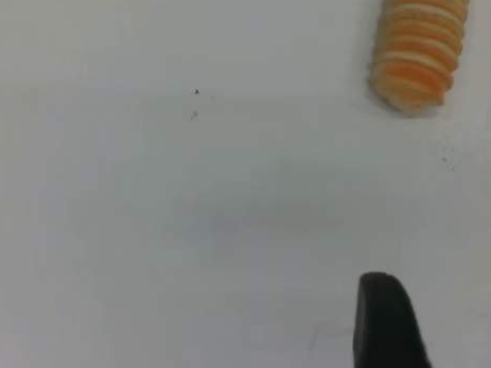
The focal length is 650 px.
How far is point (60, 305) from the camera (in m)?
0.420
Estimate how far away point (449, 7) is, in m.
0.470
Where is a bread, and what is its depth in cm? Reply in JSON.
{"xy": [421, 32], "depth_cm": 45.6}
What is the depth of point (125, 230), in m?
0.445
